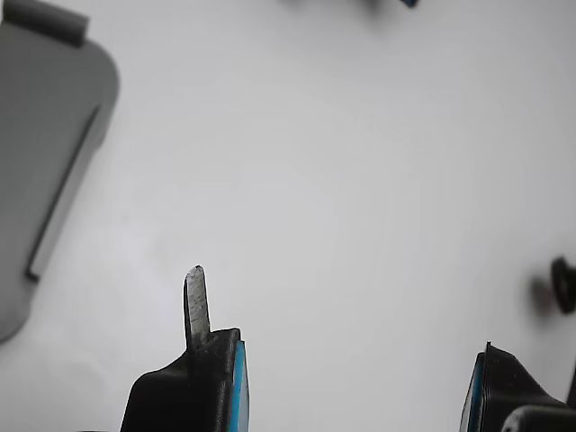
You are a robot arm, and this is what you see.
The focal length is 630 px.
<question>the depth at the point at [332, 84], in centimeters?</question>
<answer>42.3 centimeters.</answer>
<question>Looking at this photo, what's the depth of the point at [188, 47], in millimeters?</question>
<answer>384 millimeters.</answer>
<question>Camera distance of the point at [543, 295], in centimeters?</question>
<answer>46.7 centimeters.</answer>
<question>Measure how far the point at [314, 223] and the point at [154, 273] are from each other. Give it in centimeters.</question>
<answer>10.8 centimeters.</answer>
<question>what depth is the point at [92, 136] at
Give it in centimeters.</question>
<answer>28.2 centimeters.</answer>
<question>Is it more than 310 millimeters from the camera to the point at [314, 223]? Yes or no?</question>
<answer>Yes.</answer>
